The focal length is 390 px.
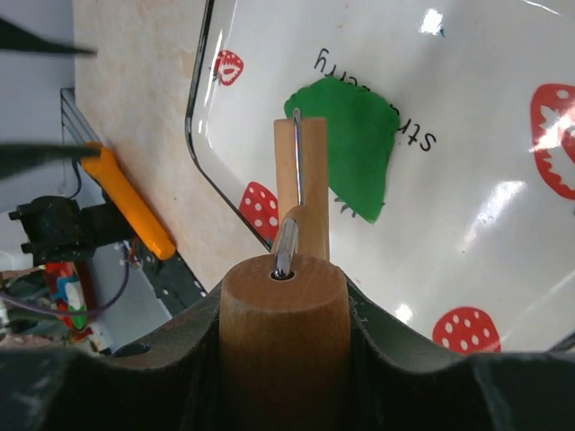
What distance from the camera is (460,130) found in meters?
0.21

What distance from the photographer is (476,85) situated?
0.20 meters

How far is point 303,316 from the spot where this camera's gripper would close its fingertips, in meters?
0.07

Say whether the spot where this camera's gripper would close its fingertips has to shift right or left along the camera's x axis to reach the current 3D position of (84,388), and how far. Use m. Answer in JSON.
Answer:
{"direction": "left", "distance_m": 0.018}

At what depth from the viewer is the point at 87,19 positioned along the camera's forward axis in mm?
567

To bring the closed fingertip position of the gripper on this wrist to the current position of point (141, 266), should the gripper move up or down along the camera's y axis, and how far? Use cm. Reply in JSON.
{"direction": "down", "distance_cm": 6.0}

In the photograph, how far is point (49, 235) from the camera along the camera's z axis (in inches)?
19.99

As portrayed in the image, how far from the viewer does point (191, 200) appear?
470 mm

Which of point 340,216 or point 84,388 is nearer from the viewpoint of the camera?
point 84,388

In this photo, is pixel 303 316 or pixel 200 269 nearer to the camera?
pixel 303 316

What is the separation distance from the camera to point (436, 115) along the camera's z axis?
0.733 ft

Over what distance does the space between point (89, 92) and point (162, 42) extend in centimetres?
27.1

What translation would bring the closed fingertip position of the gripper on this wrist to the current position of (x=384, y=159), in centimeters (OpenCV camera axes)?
(6.3, -5.9, 10.6)

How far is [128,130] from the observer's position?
55.8 cm

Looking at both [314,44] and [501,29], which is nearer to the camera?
[501,29]

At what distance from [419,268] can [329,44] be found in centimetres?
16.4

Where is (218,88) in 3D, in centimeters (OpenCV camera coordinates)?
(-6.5, -12.1, 37.4)

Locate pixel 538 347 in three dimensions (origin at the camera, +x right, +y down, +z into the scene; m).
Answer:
(0.142, 0.075, 0.212)

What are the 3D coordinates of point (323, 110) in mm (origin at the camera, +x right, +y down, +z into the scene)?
(27, -76, 282)

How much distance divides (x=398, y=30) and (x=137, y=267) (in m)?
0.56

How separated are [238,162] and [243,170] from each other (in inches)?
0.41

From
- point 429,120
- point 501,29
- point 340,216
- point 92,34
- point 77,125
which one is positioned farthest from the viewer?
point 77,125

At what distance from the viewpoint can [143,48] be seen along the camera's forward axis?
1.534 feet

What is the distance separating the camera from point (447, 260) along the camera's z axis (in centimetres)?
24.0

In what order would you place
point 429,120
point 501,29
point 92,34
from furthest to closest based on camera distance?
point 92,34 → point 429,120 → point 501,29

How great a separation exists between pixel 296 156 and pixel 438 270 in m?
0.12

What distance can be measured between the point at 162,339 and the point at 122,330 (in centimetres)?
82.5
